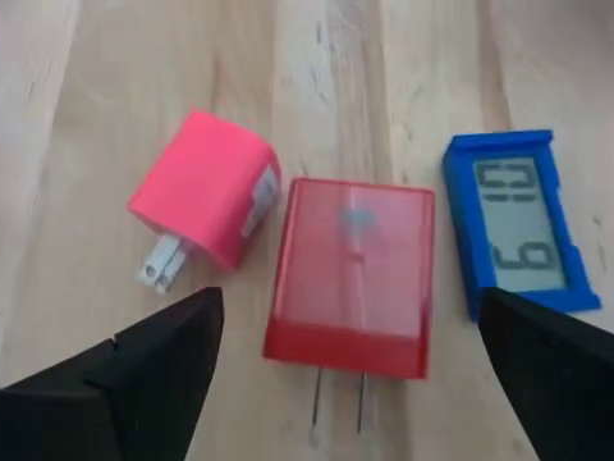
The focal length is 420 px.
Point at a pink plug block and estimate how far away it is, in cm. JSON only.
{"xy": [206, 186], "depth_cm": 12.2}
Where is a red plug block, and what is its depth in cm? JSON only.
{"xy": [353, 275], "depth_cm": 11.5}
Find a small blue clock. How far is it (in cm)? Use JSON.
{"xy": [517, 218], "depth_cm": 13.3}
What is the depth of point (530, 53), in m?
0.170
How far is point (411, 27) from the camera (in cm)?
17.9
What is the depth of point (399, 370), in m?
0.106
